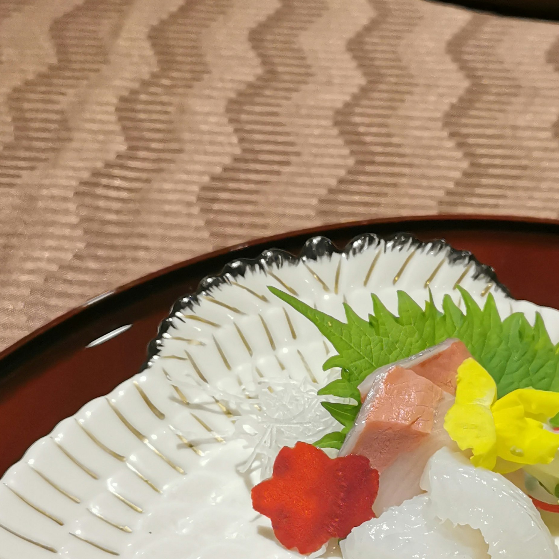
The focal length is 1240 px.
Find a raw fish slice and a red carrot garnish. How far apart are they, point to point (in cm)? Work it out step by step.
Raw fish slice: at (497, 525), depth: about 29.1 cm
Red carrot garnish: at (316, 496), depth: about 30.5 cm
Gap in the image plane: about 4.4 cm
Depth gap = 30.5 - 29.1 = 1.4 cm
Total distance = sqrt(gap in the image plane^2 + depth gap^2) = sqrt(4.4^2 + 1.4^2) = 4.6 cm
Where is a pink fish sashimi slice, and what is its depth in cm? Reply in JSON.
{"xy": [413, 463], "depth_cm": 31.5}
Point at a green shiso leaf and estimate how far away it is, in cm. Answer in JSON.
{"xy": [424, 330], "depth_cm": 33.8}
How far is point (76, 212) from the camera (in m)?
0.431
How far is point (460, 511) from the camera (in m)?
0.295
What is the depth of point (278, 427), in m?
0.327
